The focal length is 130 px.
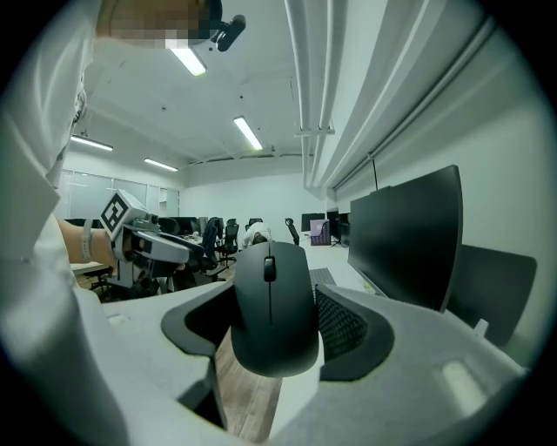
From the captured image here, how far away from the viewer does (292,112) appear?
228.6 centimetres

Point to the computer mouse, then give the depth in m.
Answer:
(271, 301), 0.092 m

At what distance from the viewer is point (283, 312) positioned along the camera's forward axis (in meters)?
0.089

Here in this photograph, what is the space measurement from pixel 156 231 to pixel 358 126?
164.7 centimetres

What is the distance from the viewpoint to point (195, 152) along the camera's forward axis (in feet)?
12.225

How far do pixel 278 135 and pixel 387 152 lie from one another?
290.9cm

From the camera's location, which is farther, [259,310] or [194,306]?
[259,310]

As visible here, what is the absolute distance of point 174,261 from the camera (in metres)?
0.163

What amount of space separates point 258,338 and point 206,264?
214.6 cm

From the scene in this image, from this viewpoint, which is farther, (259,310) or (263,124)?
(263,124)

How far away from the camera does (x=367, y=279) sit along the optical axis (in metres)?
0.405

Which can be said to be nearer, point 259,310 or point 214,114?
point 259,310

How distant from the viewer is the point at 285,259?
11.1 cm

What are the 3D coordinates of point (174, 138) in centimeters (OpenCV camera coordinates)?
(-283.8, -228.3, 280.8)

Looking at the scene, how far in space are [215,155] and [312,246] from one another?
14.486ft

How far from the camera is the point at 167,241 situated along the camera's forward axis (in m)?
0.171

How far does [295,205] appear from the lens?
12.764 feet

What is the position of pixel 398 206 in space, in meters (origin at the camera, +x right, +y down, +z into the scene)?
(0.317, -0.035, 0.270)
